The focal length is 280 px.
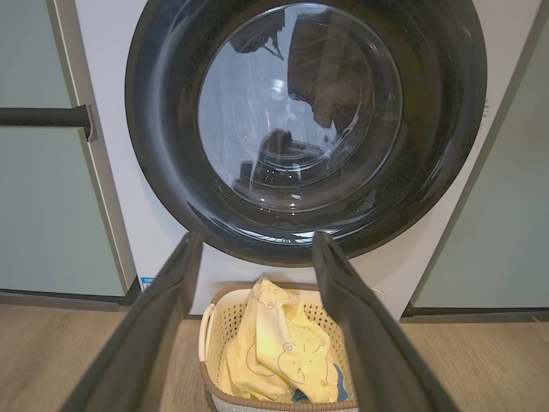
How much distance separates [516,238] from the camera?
1.843ft

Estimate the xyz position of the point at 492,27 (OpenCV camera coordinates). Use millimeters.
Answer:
(286, -234, 359)

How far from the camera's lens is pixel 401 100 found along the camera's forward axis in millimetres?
399

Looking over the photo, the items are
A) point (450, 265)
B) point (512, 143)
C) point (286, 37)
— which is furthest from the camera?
point (450, 265)

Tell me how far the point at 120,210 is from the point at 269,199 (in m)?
0.29

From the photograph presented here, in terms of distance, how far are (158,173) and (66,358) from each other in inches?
20.34

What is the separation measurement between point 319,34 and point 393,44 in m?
0.10

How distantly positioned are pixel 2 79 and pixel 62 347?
1.899 ft

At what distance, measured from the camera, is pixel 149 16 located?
1.026 ft

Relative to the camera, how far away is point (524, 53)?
1.239ft

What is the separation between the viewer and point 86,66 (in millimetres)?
383

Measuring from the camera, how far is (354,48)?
1.236 feet

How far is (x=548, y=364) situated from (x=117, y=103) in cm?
104.8

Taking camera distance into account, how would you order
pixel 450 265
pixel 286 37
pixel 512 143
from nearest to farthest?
1. pixel 286 37
2. pixel 512 143
3. pixel 450 265

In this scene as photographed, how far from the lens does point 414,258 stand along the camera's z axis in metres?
0.58

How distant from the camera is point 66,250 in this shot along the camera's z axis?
544 millimetres

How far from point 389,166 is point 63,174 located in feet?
1.77

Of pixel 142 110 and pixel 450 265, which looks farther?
pixel 450 265

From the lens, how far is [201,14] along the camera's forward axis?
32.2cm

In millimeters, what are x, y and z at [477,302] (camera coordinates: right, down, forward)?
(471, 225, 665)

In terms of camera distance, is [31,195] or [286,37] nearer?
[286,37]

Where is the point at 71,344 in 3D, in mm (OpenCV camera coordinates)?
(-476, 325, 620)

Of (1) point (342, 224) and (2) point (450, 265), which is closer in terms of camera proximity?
(1) point (342, 224)
